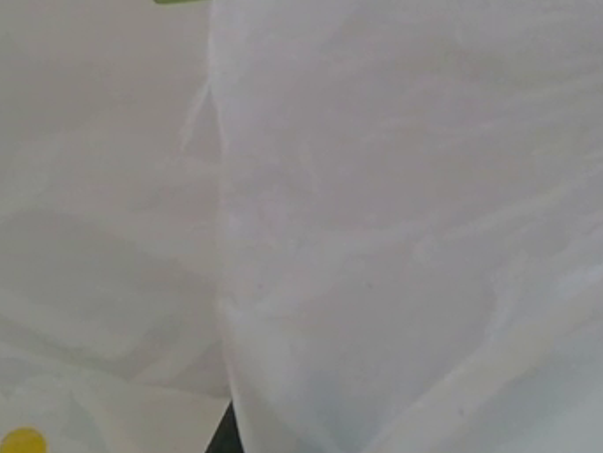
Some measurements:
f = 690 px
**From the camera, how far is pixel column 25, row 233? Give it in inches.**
about 11.0 inches

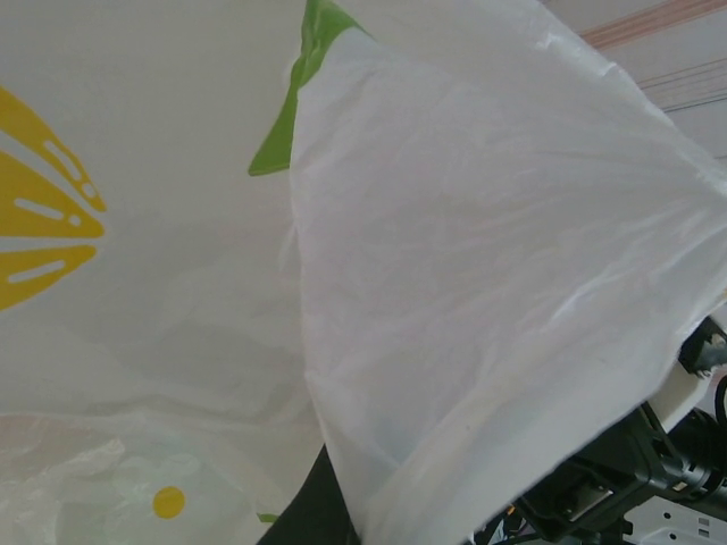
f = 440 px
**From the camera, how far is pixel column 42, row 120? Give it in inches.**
about 8.9 inches

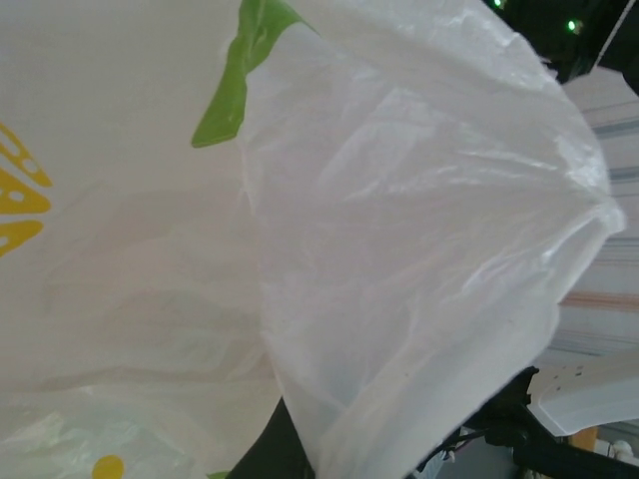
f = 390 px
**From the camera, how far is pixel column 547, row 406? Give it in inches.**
about 17.9 inches

